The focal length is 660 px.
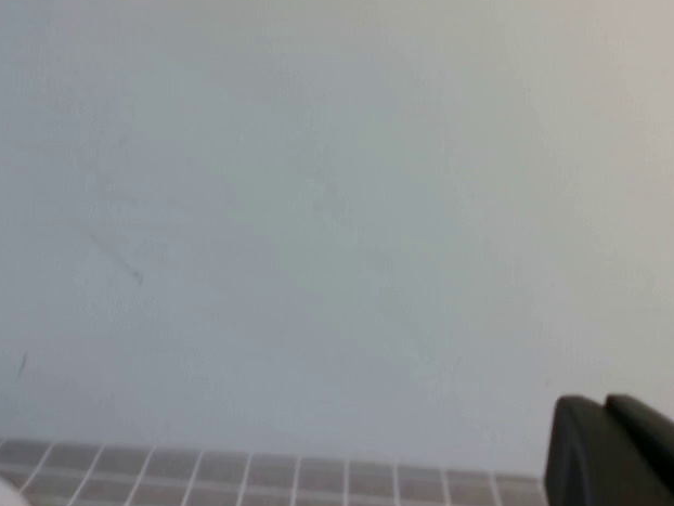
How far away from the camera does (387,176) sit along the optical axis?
1.827 ft

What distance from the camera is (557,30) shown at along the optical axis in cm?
51.6

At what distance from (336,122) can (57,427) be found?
0.409m

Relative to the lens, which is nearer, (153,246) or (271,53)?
(271,53)

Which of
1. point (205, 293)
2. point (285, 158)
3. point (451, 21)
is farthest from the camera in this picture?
point (205, 293)

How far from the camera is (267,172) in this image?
559 millimetres

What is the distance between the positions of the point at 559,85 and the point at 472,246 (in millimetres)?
148

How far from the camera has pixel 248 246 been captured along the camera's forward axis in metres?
0.583

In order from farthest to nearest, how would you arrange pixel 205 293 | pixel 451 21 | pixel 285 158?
pixel 205 293
pixel 285 158
pixel 451 21

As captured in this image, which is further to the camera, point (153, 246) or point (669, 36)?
point (153, 246)

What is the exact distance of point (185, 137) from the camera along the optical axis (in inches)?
21.69

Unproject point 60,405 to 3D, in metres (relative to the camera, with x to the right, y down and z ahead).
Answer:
(-0.271, 0.150, 0.646)

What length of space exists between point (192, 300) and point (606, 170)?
1.237 ft

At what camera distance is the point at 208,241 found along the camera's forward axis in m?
0.582

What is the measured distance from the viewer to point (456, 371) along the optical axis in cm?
62.2

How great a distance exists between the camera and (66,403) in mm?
645

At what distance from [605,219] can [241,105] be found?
32.2 centimetres

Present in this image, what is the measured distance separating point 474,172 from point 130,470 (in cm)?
41.7

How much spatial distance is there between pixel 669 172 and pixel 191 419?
0.489 m

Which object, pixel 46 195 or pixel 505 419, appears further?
pixel 505 419

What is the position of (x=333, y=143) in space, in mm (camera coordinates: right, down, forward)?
(-3, -91, 548)

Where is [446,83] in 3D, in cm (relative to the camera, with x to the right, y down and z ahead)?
(8.8, -13.5, 52.9)

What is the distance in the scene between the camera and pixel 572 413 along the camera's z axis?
10.7 cm
